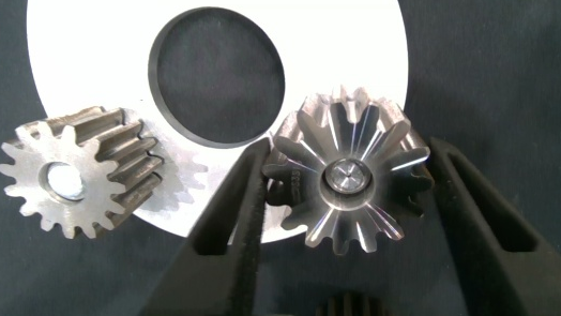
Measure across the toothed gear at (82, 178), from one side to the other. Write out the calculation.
Real size ≈ 4.1 cm
Edges: (67, 115), (97, 235)
Size in the image = √((97 − 67)² + (235 − 115)²) = 124 px
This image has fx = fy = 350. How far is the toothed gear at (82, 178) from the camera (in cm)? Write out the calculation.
Depth = focal length × real size ÷ size in the image = 350 × 4.1 ÷ 124 = 11.6 cm
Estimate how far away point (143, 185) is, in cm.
12.8
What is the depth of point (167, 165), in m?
0.140
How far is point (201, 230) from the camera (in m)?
0.083
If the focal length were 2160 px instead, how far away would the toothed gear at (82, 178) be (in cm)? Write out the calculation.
Depth = focal length × real size ÷ size in the image = 2160 × 4.1 ÷ 124 = 71.4 cm
